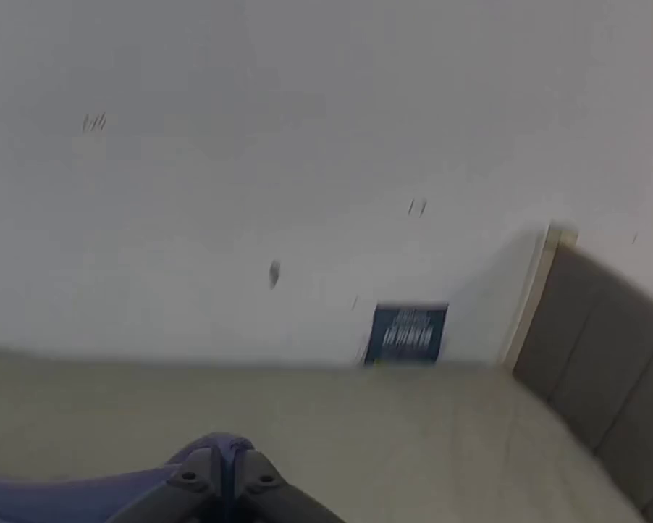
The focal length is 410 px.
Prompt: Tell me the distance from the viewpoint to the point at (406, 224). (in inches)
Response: 31.9 in.

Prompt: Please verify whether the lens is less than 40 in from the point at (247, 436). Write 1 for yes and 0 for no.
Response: 1

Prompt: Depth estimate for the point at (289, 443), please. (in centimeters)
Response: 59.4 cm.

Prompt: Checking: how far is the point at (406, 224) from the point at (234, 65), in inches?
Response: 17.1 in.

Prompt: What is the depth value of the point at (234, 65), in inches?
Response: 24.8 in.

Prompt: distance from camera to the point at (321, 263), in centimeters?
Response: 79.7 cm.

